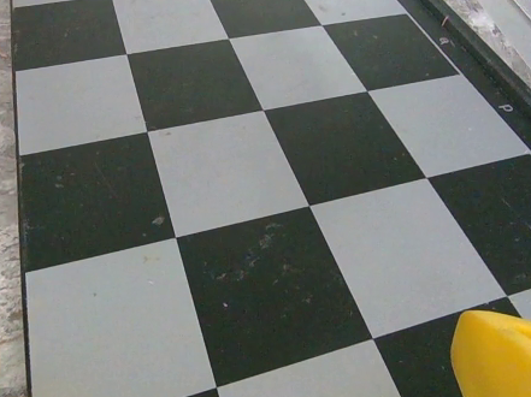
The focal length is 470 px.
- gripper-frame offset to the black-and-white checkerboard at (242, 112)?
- 1 centimeter to the right / 2 centimeters up / 8 centimeters forward
